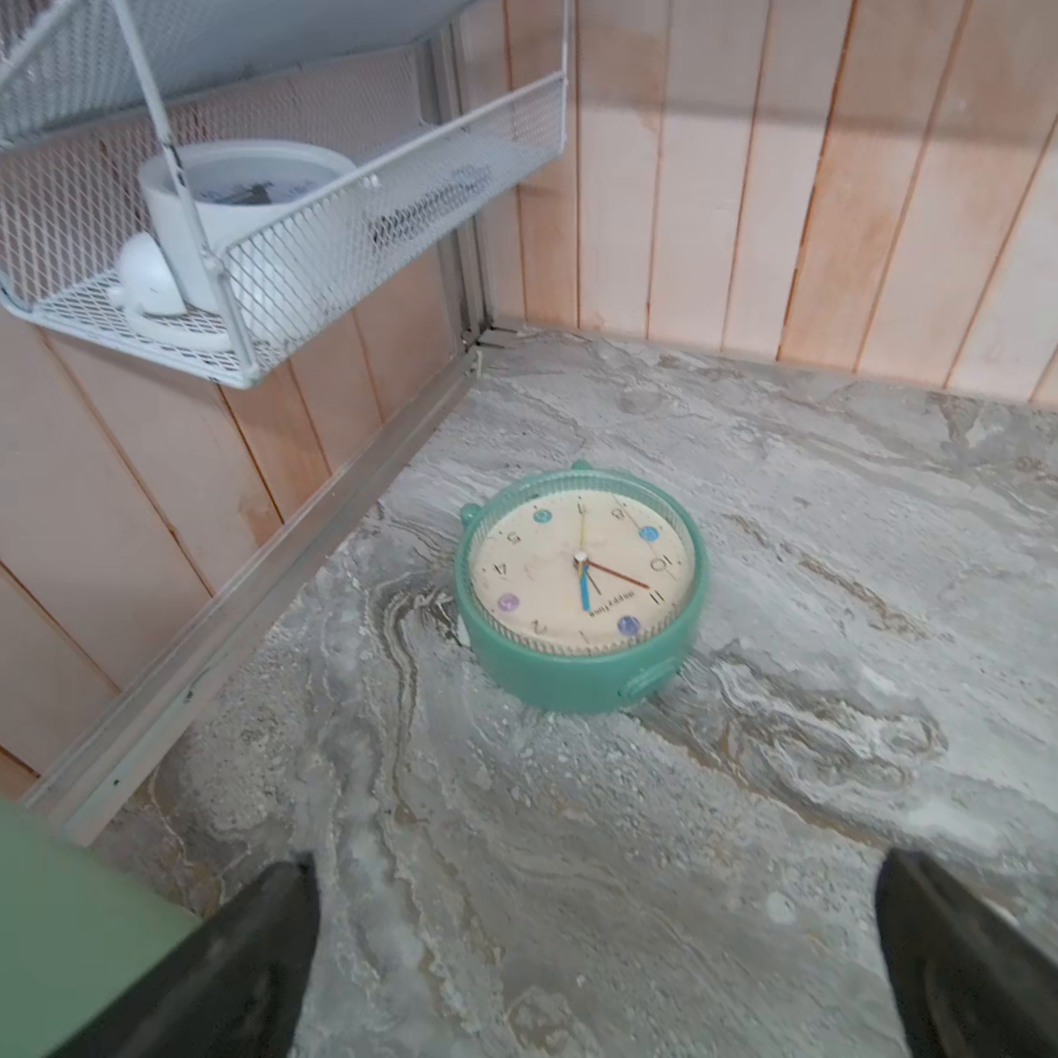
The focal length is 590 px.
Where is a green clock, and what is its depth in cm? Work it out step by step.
Location: (579, 563)
Opposite edges: (465, 626), (705, 551)
Apparent size = sqrt((705 - 465)**2 + (626 - 551)**2) = 251 px
Actual size ~ 11.5 cm
Depth = focal length * actual size / apparent size = 590 * 11.5 / 251 = 27.0 cm
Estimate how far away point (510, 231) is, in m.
0.509
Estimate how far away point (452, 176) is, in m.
0.314
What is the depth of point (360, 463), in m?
0.406
